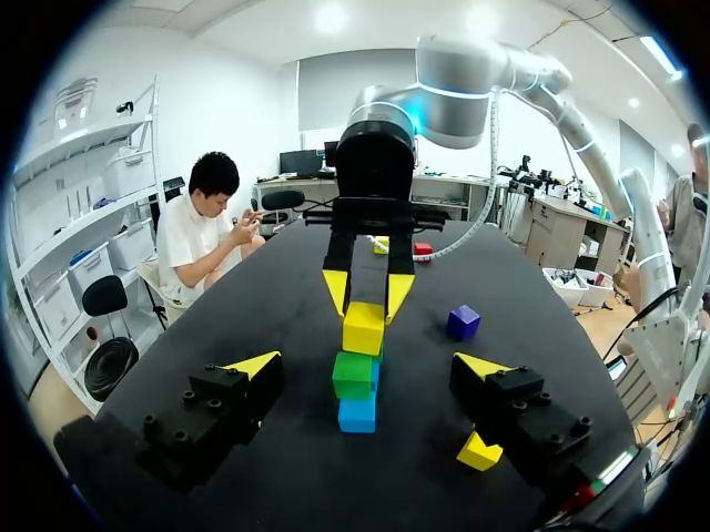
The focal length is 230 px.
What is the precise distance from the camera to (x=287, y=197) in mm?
1553

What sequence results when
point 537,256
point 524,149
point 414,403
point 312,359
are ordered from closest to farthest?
point 414,403 < point 312,359 < point 537,256 < point 524,149

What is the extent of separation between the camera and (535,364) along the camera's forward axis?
0.727 feet

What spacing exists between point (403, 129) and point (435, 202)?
106.47 inches

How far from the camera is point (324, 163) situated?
2.817 meters

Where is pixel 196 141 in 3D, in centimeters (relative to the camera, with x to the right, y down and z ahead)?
(-158.1, -121.5, 150.1)

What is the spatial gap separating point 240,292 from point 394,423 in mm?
343

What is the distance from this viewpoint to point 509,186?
81.10 inches

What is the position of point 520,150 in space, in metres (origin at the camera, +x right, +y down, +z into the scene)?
(2.027, -1.583, 2.256)

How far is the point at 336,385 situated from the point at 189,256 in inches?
37.78

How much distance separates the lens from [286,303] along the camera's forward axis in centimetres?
35.9

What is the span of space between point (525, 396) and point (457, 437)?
15.2 cm

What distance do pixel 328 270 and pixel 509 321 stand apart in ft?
0.919

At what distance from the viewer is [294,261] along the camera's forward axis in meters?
0.494

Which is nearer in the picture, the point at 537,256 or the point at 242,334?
the point at 242,334

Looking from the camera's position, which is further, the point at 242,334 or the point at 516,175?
the point at 516,175

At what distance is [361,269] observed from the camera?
0.454 metres

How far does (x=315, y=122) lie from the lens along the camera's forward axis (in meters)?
2.819

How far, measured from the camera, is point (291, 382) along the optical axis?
0.226 m

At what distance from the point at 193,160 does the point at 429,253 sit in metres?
2.241

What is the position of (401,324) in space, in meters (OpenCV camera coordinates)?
(0.048, 0.073, 0.313)

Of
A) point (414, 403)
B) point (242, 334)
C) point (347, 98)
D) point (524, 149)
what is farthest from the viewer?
point (347, 98)

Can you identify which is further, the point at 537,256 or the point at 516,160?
the point at 516,160
